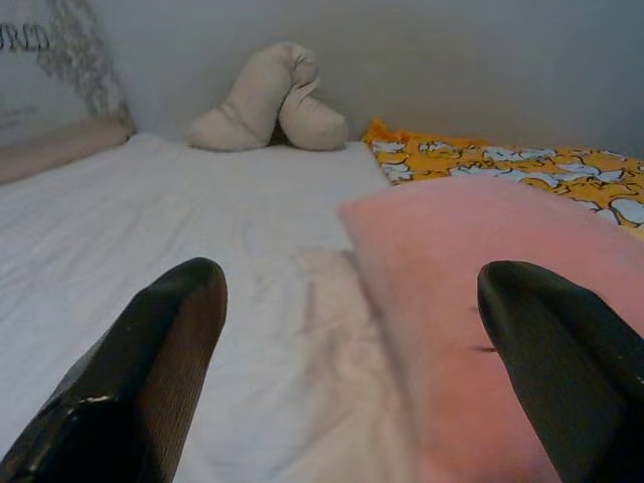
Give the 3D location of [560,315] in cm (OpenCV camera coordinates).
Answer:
(4.3, 1.4, 7.3)

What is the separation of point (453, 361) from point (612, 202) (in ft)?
2.395

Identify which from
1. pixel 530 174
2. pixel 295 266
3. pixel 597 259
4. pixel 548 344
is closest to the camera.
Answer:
pixel 548 344

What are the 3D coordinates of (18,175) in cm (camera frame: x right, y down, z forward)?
(-64.6, -13.6, 87.1)

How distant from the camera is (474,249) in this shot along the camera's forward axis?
1.009ft

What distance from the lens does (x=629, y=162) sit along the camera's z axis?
1093 millimetres

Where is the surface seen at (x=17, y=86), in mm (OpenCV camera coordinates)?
(-683, -345, 920)

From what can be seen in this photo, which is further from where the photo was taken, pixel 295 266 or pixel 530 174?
pixel 530 174

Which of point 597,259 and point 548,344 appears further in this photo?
point 597,259

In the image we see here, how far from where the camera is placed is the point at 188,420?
0.077 m

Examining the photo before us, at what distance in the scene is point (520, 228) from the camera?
0.332m

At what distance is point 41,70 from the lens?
3.266ft

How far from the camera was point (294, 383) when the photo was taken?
0.335m

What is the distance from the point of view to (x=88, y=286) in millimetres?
478

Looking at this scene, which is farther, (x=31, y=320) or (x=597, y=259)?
(x=31, y=320)

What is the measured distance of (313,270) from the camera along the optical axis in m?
0.514

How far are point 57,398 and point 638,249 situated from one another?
15.29 inches

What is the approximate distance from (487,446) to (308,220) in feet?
1.671

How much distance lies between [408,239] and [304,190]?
508 millimetres

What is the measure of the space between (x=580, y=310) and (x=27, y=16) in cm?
128.5

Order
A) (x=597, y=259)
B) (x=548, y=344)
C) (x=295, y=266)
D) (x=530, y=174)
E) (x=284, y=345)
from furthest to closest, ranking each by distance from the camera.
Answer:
(x=530, y=174), (x=295, y=266), (x=284, y=345), (x=597, y=259), (x=548, y=344)

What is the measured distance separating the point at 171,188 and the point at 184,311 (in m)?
0.819

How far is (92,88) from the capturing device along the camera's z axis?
119.5 cm
